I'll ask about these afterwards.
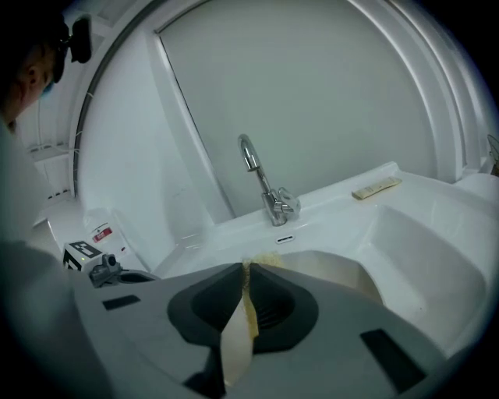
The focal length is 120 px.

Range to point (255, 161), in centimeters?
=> 19 cm
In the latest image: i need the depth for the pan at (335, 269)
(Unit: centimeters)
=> 21 cm
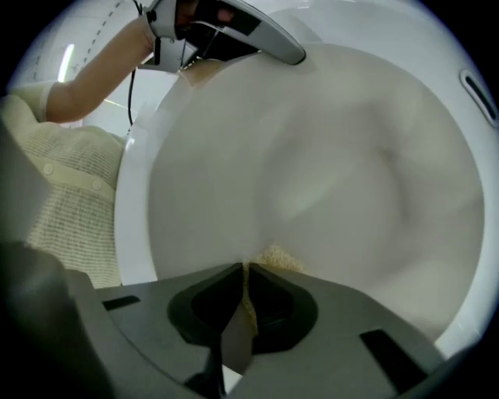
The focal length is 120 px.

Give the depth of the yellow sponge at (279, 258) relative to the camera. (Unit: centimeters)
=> 12 cm
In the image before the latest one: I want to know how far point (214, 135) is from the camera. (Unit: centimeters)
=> 51 cm
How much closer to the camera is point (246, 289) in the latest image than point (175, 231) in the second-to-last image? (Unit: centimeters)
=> 42 cm
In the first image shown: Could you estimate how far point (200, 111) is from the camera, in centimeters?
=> 48 cm
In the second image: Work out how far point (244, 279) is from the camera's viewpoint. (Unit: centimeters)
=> 10 cm
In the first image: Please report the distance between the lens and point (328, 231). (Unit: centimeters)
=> 28 cm
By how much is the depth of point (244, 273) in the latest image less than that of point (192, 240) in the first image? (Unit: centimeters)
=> 37 cm
